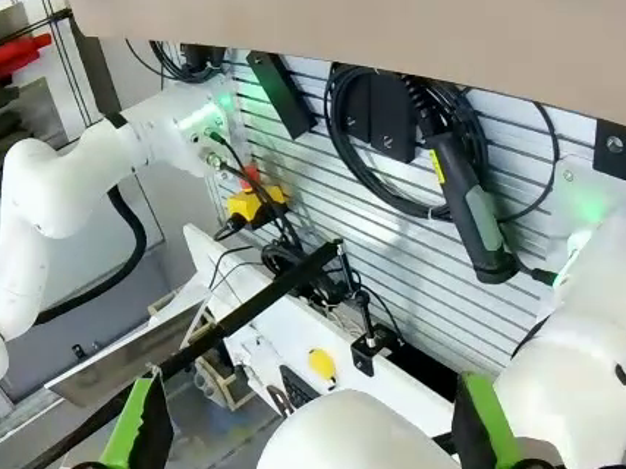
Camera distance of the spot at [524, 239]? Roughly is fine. 56 cm
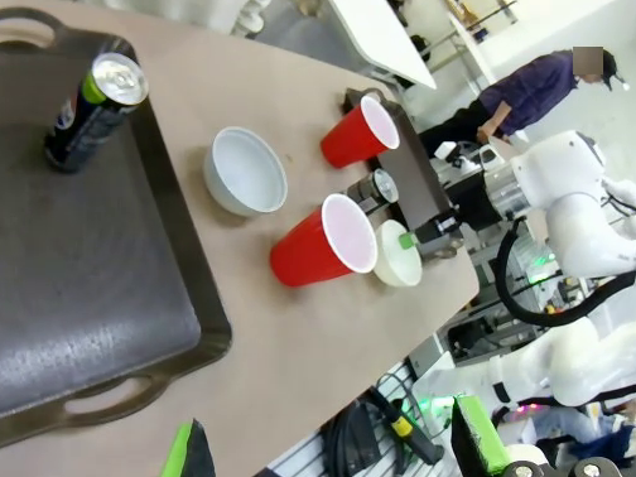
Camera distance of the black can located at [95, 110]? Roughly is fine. 32 cm
